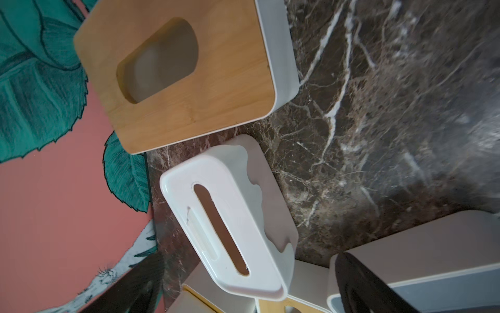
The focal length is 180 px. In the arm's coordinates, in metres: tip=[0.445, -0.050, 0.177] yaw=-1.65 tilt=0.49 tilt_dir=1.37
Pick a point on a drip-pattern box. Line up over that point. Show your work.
Drip-pattern box: pixel (229, 217)
Spot straight below the gripper: (306, 157)
Gap right in the picture ≈ -0.062 m
Gap up in the picture ≈ -0.049 m
Picture right, in the arm's axes = (cos(yaw), sin(yaw)) = (cos(-1.65), sin(-1.65)) = (-0.079, -0.997)
Picture up, in the arm's axes = (-sin(yaw), cos(yaw)) = (0.997, -0.079)
Move = gap right · picture right + gap up · picture up = -0.062 · (-0.079, -0.997) + (-0.049) · (0.997, -0.079) = (-0.044, 0.066) m
Goal = tip + move = (0.445, -0.050) + (-0.044, 0.066) = (0.401, 0.016) m
Distance to move = √((-0.044)² + 0.066²) = 0.079 m
Lined up before moving (within 0.02 m)? 0.079 ≥ 0.02, so no
